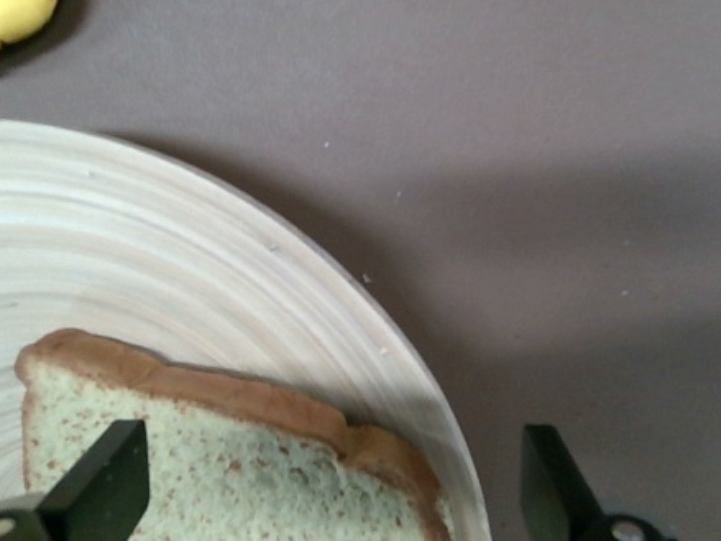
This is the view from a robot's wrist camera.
Sideways, where's the bread compared to the fingertips, in m? Roughly is fine.
Answer:
Left 0.02 m
Left/right offset of the plate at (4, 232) with respect to the end effector, in m? Roughly is fine.
Answer:
Left 0.11 m
How far away along the pointing direction is the bread from the gripper fingertips, in m? Roughly is fine.
Answer:
0.02 m
Should the gripper go up or down in the onboard camera view so it's aimed squarely at the bread?
Answer:
Down
Along the gripper's pointing direction, how far is the fingertip plane from the plate, in m? Roughly is fine.
Answer:
0.04 m
